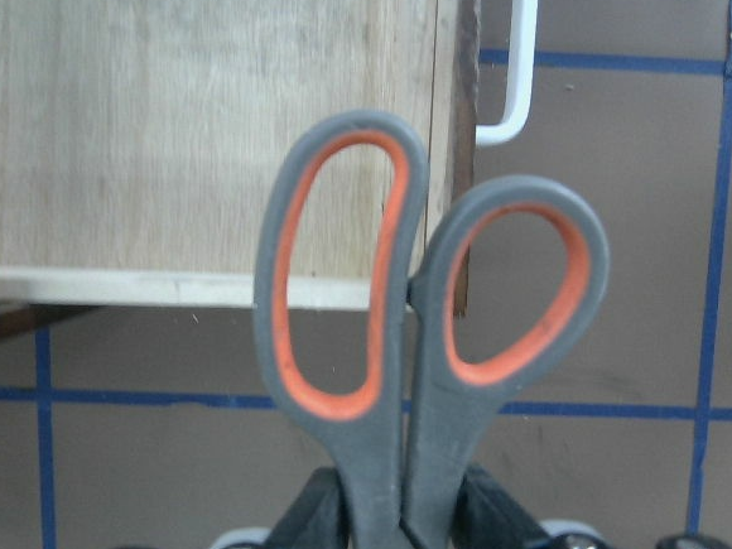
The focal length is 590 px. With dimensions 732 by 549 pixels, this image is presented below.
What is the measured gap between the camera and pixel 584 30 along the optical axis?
40.6 centimetres

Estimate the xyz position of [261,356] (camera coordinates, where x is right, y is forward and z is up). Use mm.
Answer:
(-25, 139, -20)

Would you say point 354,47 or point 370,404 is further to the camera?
point 354,47

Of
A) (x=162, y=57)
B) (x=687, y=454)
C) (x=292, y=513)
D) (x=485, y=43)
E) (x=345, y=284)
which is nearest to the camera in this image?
(x=292, y=513)

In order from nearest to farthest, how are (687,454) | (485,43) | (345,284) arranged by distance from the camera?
(345,284) < (485,43) < (687,454)

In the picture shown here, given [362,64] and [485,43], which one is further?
[485,43]

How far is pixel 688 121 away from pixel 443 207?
0.872ft

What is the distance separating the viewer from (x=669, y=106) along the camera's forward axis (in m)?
0.413

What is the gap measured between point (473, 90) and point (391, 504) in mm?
165

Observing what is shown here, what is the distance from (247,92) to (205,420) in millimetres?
243

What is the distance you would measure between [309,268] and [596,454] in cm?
27.5

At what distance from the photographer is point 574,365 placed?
425mm

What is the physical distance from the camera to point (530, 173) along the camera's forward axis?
0.413 meters

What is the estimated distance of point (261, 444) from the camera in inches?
16.63

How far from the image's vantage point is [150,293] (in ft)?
0.788

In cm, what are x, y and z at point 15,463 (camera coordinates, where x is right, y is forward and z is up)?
(-25.5, 41.7, -13.8)

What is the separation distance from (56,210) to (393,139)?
0.211 metres

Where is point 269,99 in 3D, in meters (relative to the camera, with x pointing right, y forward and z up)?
(-0.047, 0.288, 0.086)

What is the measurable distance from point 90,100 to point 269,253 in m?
0.192

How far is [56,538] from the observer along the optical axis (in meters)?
0.423

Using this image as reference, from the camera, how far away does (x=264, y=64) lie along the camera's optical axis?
0.939 feet

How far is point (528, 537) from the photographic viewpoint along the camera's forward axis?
11.2 centimetres
